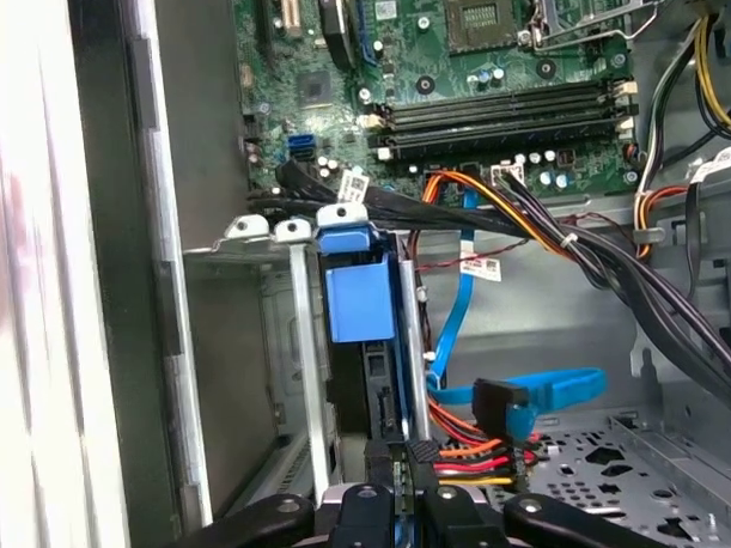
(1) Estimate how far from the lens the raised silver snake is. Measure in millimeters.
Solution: not found
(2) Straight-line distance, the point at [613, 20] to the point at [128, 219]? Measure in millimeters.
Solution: 296 mm
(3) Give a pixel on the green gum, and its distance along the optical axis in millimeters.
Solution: not in view
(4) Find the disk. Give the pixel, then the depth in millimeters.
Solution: [360, 300], 166 mm
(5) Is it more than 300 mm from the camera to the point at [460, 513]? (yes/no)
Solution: no
